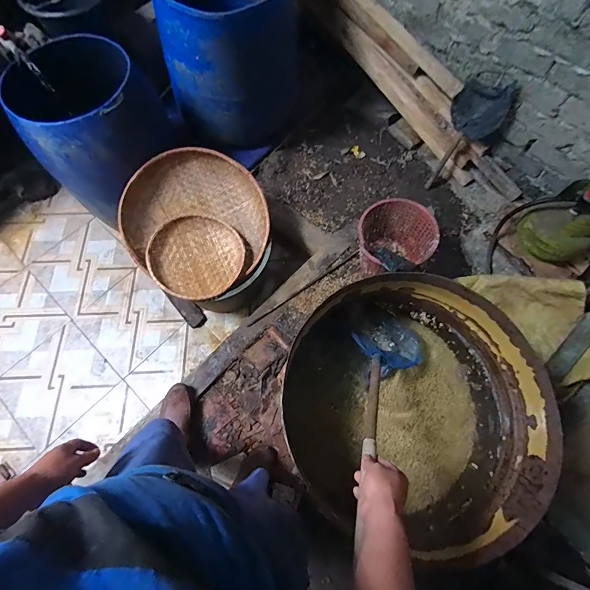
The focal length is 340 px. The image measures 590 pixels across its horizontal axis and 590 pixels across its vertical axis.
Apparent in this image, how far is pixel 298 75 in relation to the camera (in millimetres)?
1560

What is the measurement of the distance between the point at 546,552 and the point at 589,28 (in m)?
1.764

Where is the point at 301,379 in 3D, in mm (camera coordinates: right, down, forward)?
(19, 251, 1007)

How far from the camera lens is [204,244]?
1.393 metres

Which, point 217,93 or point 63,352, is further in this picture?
point 63,352

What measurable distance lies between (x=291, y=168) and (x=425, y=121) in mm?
653

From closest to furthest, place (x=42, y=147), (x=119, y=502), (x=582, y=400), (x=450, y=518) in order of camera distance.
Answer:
1. (x=119, y=502)
2. (x=450, y=518)
3. (x=42, y=147)
4. (x=582, y=400)

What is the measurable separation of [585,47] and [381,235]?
2.753ft

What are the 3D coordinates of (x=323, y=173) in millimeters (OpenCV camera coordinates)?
(138, -600, 1668)

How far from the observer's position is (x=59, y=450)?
0.560 meters

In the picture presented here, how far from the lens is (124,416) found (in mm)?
1382

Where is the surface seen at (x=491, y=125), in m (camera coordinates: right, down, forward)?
(0.797, -0.686, 1.373)

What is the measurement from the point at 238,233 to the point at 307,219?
34.7cm

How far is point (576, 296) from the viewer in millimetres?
1282

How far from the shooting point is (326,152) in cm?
170.6

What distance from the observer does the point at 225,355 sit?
4.389 feet

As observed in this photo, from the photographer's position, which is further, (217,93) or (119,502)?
(217,93)

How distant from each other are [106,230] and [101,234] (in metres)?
0.032

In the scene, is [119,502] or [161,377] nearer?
[119,502]

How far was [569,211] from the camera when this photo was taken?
1.217 metres

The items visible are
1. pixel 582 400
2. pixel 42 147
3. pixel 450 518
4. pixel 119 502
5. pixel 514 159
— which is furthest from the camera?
pixel 514 159

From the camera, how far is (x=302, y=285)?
144.6cm

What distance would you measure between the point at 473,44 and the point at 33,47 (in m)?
1.587
